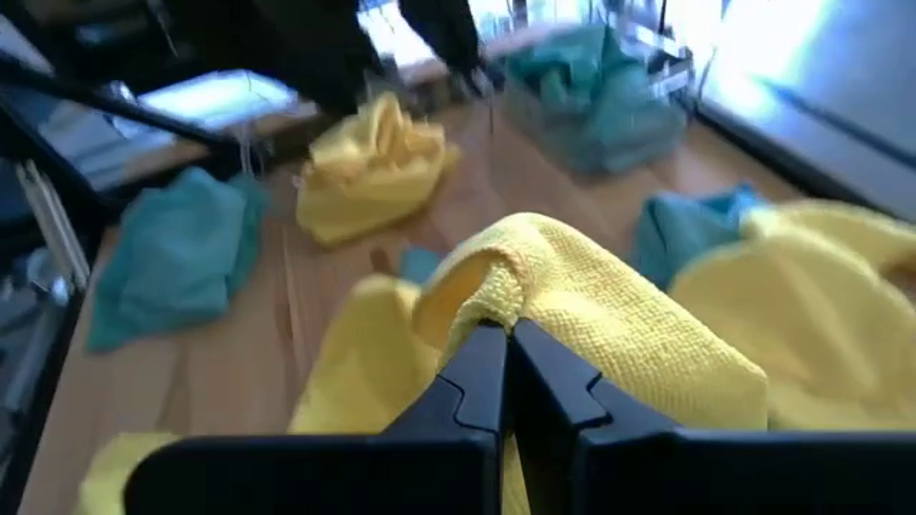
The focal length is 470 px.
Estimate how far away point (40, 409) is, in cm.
42.1
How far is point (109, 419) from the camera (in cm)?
40.2
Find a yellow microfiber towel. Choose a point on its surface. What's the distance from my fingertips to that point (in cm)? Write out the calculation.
Where the fingertips would meet: at (512, 336), depth ≈ 10.9 cm
Yellow microfiber towel: at (382, 155), depth ≈ 48.3 cm
Ahead = object depth - fingertip depth = 48.3 - 10.9 = 37.4 cm
Right of the fingertips ≈ -9.9 cm
Down from the fingertips ≈ -12.5 cm
Straight-line distance = √(ahead² + right² + down²) = √(37.4² + (-9.9)² + (-12.5)²) = 40.7 cm
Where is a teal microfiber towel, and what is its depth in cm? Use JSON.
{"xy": [176, 272], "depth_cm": 43.9}
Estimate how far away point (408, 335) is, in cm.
32.8
